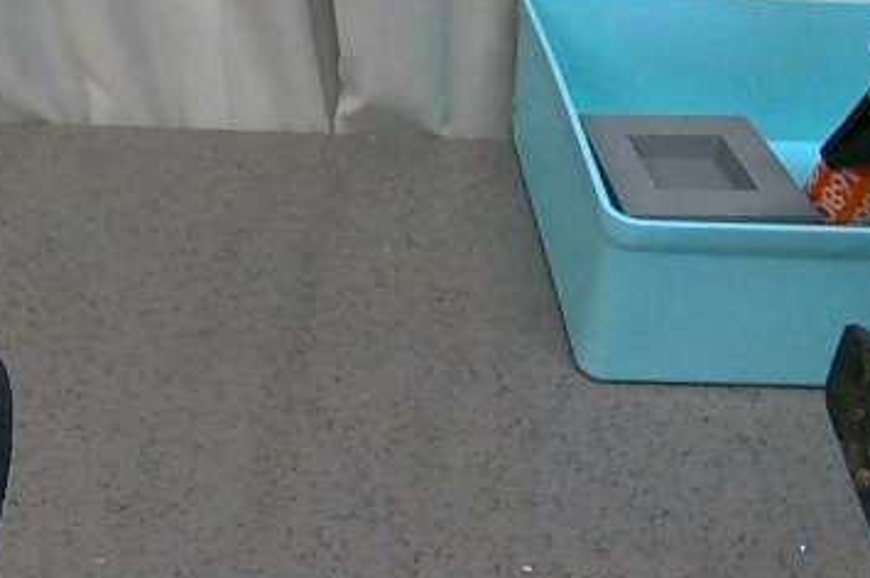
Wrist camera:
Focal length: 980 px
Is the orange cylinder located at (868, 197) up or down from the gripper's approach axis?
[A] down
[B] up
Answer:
A
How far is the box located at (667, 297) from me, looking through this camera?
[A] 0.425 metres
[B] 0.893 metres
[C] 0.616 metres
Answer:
A
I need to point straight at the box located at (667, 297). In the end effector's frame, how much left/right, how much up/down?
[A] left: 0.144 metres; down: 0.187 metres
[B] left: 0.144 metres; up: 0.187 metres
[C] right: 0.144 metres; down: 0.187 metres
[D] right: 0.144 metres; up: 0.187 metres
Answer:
C
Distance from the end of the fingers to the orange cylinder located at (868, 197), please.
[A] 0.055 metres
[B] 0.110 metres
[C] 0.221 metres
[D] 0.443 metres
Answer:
D
